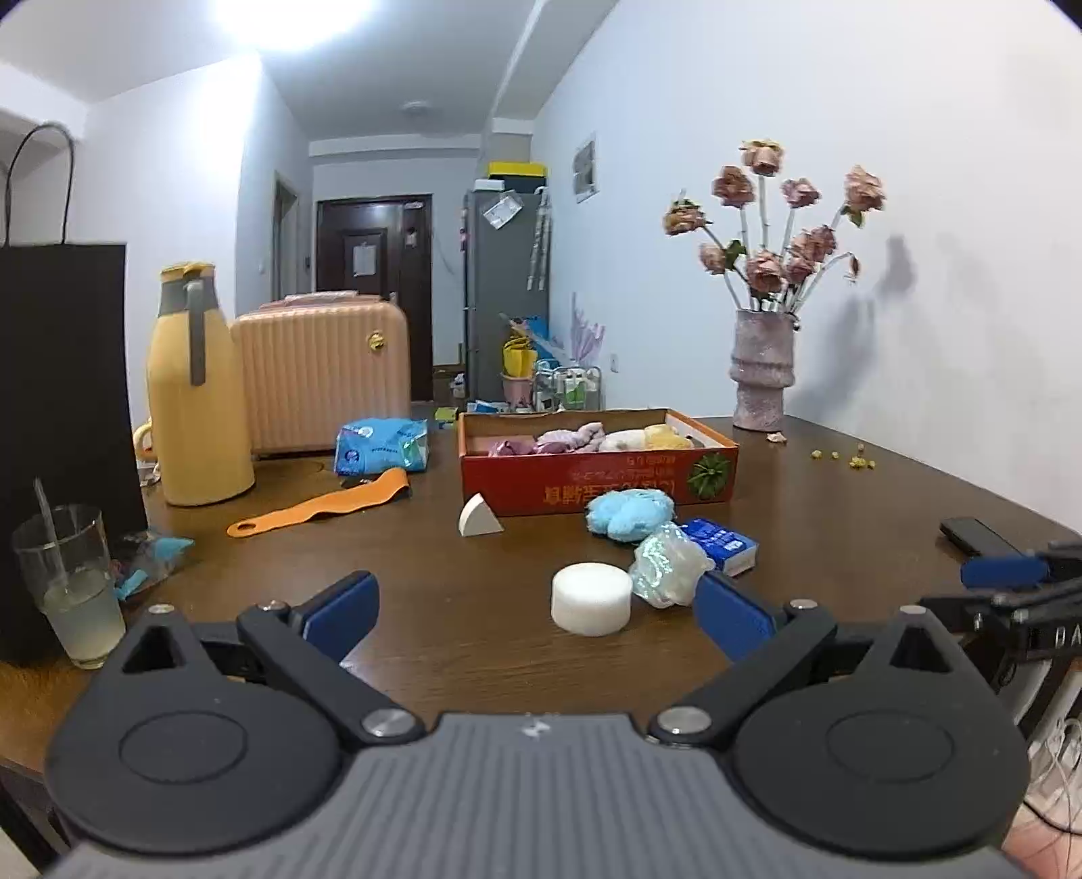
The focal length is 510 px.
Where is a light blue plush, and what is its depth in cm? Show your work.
Location: (633, 514)
Endpoints: (587, 515), (673, 515)
Span in pixels = 673 − 587 = 86 px
Real span ≈ 8.6 cm
Depth = focal length × real span ÷ span in pixels = 510 × 8.6 ÷ 86 = 51.0 cm
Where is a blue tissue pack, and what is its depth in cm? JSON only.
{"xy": [370, 447], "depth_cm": 67.6}
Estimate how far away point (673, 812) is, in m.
0.043
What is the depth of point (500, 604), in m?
0.389
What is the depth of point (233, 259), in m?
2.370
